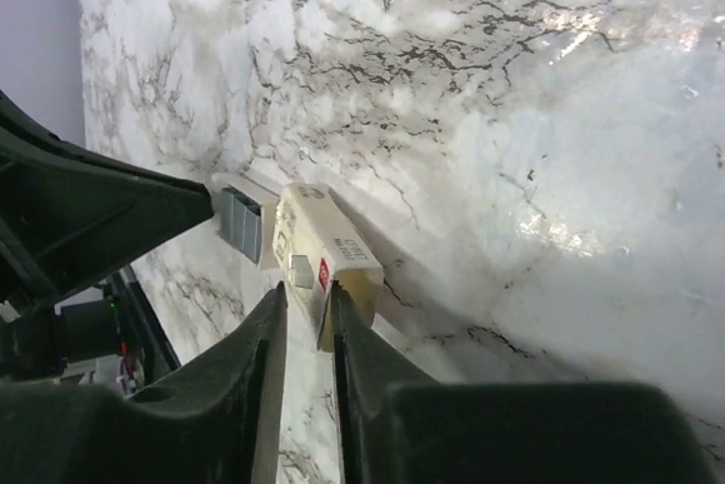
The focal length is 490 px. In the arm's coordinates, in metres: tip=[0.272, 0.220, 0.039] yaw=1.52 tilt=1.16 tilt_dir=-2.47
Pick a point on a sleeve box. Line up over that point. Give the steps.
Sleeve box: at (328, 247)
Going straight down, the gripper lands at: (315, 300)
Gap right in the image ≈ 0.006 m
Gap up in the image ≈ 0.017 m
Image right, in the arm's axes = (cos(yaw), sin(yaw)) = (cos(1.52), sin(1.52)) = (0.051, 0.999)
Image up, in the arm's axes = (-sin(yaw), cos(yaw)) = (-0.999, 0.051)
Move = gap right × image right + gap up × image up = 0.006 × (0.051, 0.999) + 0.017 × (-0.999, 0.051) = (-0.017, 0.007) m
Target = tip + move = (0.272, 0.220) + (-0.017, 0.007) = (0.255, 0.227) m
Distance to move = √((-0.017)² + 0.007²) = 0.018 m
Lined up to begin with (within 0.02 m)? 0.018 < 0.02, so yes
